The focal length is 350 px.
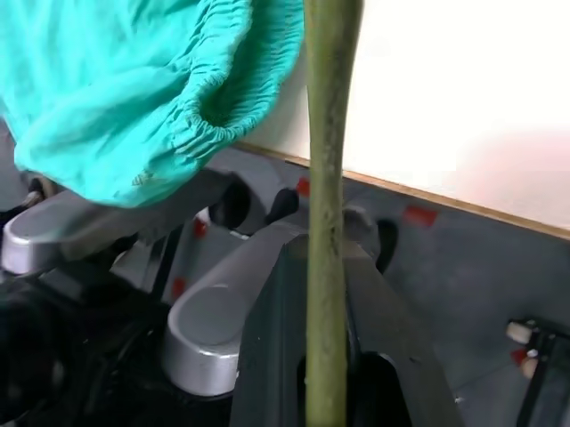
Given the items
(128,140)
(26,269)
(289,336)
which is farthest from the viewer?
(26,269)

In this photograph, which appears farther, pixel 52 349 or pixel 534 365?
pixel 534 365

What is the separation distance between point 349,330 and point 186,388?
250mm

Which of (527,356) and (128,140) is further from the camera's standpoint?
(527,356)

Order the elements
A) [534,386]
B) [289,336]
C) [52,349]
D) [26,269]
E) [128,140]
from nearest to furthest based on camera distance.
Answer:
1. [289,336]
2. [128,140]
3. [52,349]
4. [26,269]
5. [534,386]

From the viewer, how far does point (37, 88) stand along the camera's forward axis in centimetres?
19.7

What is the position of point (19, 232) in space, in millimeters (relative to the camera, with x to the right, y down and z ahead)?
(-270, 19, 357)

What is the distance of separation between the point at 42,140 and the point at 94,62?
0.048 meters

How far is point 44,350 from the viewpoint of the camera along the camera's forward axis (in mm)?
250

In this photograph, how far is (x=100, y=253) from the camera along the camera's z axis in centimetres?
41.0

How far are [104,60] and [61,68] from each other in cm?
3.1

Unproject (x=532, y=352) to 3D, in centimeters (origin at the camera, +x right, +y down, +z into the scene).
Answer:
(47.5, 26.4, 66.2)

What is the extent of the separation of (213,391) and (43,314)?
0.466 ft

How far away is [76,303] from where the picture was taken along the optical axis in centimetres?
28.8

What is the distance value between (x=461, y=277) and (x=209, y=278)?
65.1 centimetres

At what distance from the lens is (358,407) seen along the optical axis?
0.198ft

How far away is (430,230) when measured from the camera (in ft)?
2.592

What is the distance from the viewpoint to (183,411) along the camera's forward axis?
0.269m

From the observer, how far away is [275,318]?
0.064 m

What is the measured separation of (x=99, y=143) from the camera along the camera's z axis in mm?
180

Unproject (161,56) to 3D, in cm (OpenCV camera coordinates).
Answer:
(-5.7, -7.5, 16.7)

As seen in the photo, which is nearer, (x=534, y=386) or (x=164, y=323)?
(x=164, y=323)

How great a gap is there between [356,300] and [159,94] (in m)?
0.143
